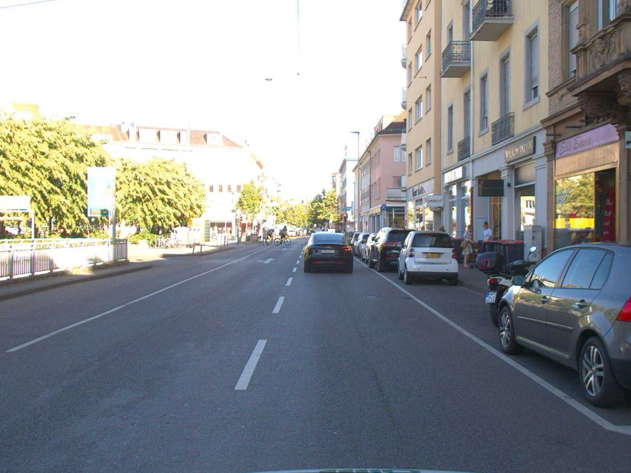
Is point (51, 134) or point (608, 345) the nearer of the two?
point (608, 345)

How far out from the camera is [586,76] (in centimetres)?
1344

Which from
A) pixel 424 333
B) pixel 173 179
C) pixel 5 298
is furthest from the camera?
pixel 173 179

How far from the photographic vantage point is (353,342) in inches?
346

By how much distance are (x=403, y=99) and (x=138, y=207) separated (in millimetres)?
21710

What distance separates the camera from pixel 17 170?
34.4m

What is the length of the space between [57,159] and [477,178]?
76.5ft

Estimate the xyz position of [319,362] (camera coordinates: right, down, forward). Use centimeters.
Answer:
(5, 141, 746)

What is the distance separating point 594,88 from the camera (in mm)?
13760

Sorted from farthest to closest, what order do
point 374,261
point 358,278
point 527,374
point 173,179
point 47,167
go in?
point 173,179 > point 47,167 > point 374,261 > point 358,278 > point 527,374

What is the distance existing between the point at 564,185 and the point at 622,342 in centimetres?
1331

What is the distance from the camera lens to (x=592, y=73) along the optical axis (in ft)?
43.2

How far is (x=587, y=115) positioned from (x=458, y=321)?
24.2 feet

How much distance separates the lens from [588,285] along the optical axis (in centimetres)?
625

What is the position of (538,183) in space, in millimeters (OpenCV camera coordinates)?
(7047, -1595, 19918)

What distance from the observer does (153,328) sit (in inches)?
391

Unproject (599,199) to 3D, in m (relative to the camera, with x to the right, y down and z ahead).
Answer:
(7.57, -0.94, 16.73)

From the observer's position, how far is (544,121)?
733 inches

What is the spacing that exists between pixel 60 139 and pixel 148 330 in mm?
30408

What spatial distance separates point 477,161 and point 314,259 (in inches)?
362

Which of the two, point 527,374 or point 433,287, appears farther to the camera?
point 433,287

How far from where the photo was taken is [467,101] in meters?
29.7
